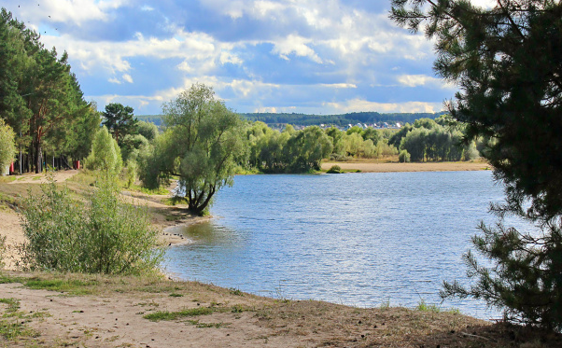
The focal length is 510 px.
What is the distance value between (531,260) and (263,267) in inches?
681

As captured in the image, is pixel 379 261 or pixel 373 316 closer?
pixel 373 316

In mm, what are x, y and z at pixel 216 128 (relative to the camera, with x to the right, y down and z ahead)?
(-5409, -3813, 42032)

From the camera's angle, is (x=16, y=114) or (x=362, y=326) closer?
(x=362, y=326)

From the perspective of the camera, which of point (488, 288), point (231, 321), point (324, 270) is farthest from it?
point (324, 270)

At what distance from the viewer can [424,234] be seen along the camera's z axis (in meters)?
33.2

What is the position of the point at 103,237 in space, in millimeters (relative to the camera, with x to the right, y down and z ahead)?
(-5070, 1809, 14344)

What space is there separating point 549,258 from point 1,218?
94.5 ft

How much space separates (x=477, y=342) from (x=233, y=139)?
36.0 m

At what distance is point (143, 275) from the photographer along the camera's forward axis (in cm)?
1483

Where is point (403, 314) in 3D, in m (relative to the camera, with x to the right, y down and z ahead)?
(2.24, 2.57, 9.23)

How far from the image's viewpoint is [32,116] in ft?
169

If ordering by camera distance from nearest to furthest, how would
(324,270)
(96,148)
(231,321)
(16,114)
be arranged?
1. (231,321)
2. (324,270)
3. (16,114)
4. (96,148)

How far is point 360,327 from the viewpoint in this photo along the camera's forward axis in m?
8.48

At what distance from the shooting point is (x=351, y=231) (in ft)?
115

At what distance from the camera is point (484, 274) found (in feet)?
25.4

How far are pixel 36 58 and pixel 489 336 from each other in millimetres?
58909

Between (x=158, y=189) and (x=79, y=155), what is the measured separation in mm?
36032

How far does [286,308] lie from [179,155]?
34.2m

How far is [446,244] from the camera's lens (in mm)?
29174

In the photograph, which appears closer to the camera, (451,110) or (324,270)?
(451,110)

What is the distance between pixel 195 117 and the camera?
42.5 meters

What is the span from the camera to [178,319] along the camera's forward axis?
9263 mm
